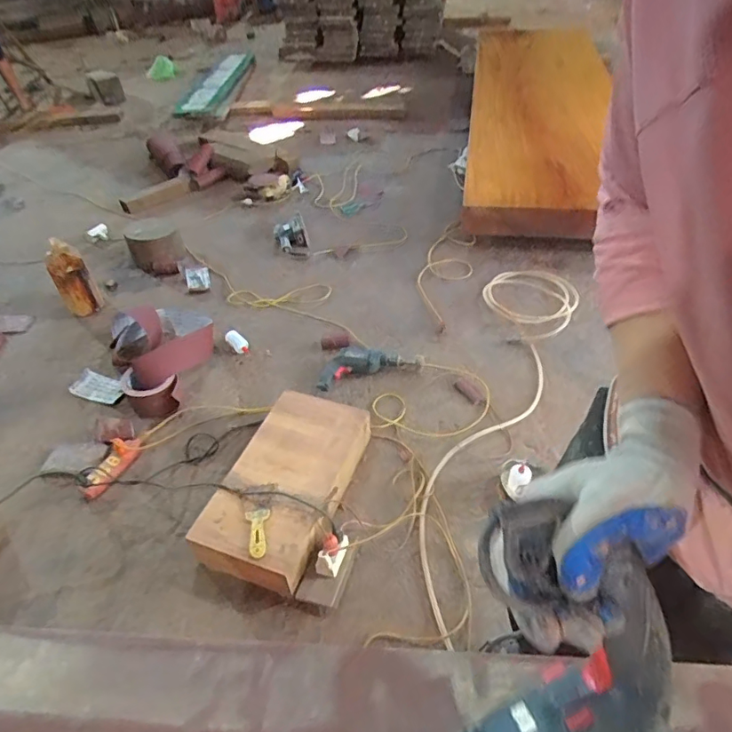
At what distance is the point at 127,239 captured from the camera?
2.325 metres

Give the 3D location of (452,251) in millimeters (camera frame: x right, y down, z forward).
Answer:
(402, -530, 2356)

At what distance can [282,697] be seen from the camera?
1.466 ft

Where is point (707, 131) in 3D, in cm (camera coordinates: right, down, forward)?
(13.5, -9.3, 20.1)

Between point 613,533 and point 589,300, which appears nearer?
point 613,533

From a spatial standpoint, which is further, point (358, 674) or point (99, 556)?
point (99, 556)

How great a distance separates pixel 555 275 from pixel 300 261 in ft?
3.716

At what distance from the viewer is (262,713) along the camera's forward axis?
1.448ft

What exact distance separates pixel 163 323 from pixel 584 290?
1742mm

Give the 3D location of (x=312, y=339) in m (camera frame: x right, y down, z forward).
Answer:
(-0.207, -0.101, 1.954)

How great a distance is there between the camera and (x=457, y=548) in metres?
1.324

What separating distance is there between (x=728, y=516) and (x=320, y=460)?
1.112 m

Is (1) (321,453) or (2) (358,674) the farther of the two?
(1) (321,453)

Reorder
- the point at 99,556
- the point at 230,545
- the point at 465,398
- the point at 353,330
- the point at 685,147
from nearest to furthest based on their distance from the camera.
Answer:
the point at 685,147
the point at 230,545
the point at 99,556
the point at 465,398
the point at 353,330

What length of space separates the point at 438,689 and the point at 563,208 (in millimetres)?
2233

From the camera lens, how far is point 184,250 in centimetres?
238.5

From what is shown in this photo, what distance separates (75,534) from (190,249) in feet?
4.648

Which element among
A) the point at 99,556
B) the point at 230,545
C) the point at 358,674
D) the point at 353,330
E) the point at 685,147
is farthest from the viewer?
the point at 353,330

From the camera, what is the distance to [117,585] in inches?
51.45

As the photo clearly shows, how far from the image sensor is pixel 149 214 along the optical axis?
8.477 feet

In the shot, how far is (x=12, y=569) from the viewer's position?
1314 millimetres

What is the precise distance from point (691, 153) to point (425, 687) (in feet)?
1.469

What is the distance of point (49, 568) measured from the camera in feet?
4.414
